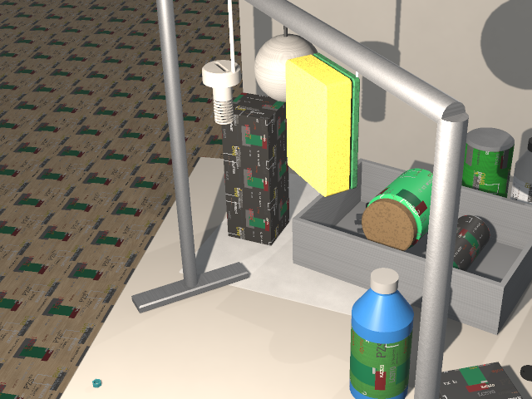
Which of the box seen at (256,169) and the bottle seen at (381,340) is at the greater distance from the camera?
the box
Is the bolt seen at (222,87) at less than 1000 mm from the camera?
yep
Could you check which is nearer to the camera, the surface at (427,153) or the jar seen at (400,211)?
the jar seen at (400,211)
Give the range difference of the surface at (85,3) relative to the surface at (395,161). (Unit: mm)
3225 mm
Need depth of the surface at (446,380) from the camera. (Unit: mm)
962 mm
